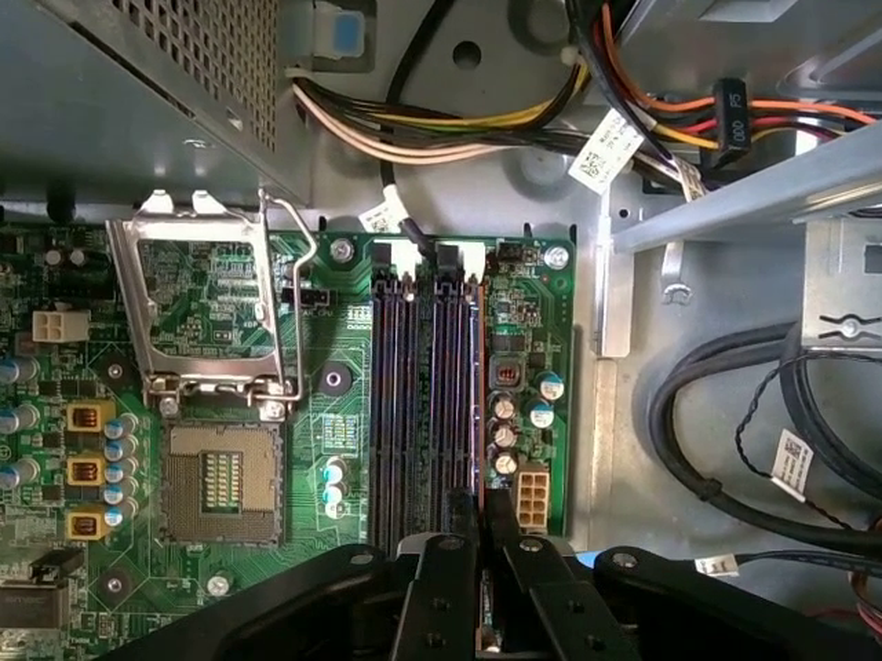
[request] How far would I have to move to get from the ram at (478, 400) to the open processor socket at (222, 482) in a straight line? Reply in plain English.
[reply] Straight line: 3.6 in.
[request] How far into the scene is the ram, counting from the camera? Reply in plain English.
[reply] Approximately 6.9 in.
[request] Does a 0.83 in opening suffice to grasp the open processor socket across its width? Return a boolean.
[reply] false
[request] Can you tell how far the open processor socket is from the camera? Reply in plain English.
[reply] It's about 7.3 in away.
